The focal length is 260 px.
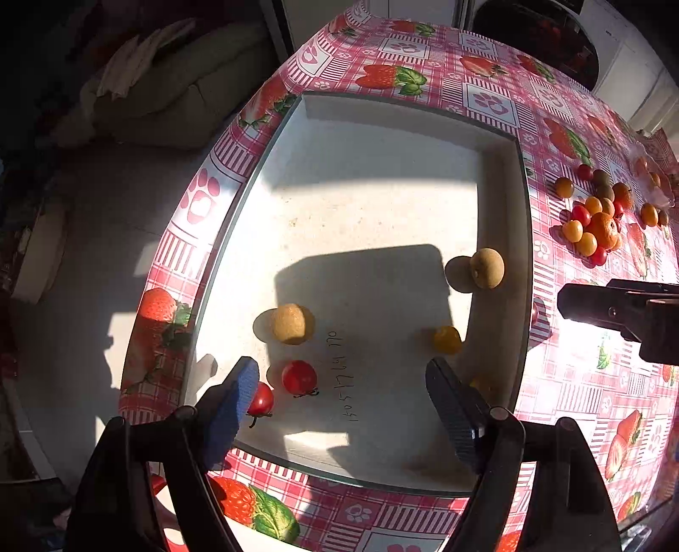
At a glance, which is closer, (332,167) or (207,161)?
(207,161)

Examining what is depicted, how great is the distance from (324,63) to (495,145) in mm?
247

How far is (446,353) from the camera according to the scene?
16.0 centimetres

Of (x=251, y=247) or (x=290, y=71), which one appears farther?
(x=290, y=71)

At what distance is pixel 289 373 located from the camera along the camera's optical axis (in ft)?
0.518

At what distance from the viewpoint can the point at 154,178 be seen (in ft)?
3.245

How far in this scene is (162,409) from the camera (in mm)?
169

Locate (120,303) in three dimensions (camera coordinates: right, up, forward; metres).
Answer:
(-0.970, -0.064, 0.846)

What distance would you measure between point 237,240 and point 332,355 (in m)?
0.109

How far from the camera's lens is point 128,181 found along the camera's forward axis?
3.353 ft

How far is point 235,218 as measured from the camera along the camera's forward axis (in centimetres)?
17.5

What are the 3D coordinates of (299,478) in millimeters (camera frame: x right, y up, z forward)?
(-31, -142, 158)

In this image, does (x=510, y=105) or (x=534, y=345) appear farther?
(x=510, y=105)

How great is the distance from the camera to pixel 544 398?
15.3cm

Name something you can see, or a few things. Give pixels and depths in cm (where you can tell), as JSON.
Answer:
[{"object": "yellow tomato", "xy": [447, 339], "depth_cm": 15.9}, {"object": "white tray", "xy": [382, 114], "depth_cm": 20.9}, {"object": "washing machine", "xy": [551, 38]}]

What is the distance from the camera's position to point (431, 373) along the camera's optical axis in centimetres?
10.3

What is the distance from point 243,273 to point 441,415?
170 mm

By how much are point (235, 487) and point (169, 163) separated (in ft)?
4.562
